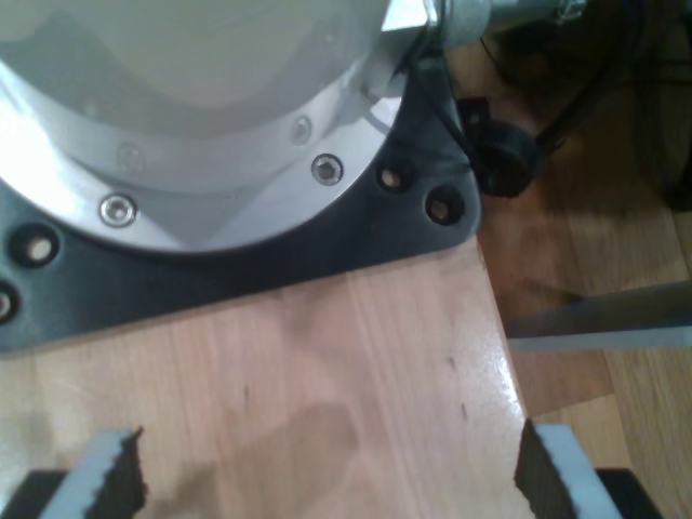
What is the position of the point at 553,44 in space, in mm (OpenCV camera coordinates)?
(340, -362, 1098)

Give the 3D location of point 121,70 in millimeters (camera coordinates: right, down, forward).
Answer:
(-27, -23, 79)

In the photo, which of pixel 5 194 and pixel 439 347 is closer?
pixel 5 194

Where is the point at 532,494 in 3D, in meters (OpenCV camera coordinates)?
(0.033, 0.041, 0.119)

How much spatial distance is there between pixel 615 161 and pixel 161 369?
1.038m

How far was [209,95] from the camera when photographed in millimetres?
87

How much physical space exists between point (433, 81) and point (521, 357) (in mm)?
883

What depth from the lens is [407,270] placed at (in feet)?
0.643

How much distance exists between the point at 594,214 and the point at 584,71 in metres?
0.244

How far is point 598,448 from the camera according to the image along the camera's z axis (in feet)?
3.326

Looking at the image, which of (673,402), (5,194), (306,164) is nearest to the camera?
(306,164)

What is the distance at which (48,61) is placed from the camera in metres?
0.079

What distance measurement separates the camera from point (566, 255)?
3.414ft

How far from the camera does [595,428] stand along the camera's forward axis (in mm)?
1017

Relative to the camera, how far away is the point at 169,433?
0.578 feet

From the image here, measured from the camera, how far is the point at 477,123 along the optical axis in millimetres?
203

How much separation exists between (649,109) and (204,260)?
1.106m

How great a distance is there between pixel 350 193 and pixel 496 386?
74 millimetres

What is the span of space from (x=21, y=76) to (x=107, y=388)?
0.107 m

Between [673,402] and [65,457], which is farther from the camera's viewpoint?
[673,402]

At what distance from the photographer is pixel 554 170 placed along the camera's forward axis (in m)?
1.051

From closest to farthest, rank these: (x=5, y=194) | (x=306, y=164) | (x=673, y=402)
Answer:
(x=306, y=164) → (x=5, y=194) → (x=673, y=402)

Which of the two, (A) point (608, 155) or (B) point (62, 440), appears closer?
(B) point (62, 440)
